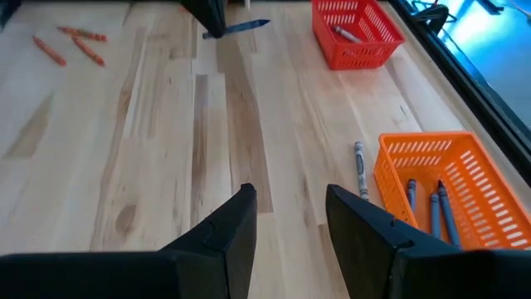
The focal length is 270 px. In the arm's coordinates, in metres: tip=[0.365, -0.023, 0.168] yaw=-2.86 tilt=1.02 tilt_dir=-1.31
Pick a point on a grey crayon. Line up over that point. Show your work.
Grey crayon: at (359, 166)
Spot straight below the gripper: (273, 285)
Offset right in the image ≈ 0.105 m
Offset up in the image ≈ 0.132 m
Image right, in the arm's axes = (cos(yaw), sin(yaw)) = (cos(-2.86), sin(-2.86)) = (-0.961, -0.278)
Image up, in the arm's axes = (-sin(yaw), cos(yaw)) = (0.278, -0.961)
Move = offset right × image right + offset up × image up = 0.105 × (-0.961, -0.278) + 0.132 × (0.278, -0.961) = (-0.064, -0.156) m
New position = tip + move = (0.365, -0.023) + (-0.064, -0.156) = (0.301, -0.179) m
Length of the move = √((-0.064)² + (-0.156)²) = 0.169 m
Lined up before the move (within 0.02 m)? 0.169 ≥ 0.02, so no
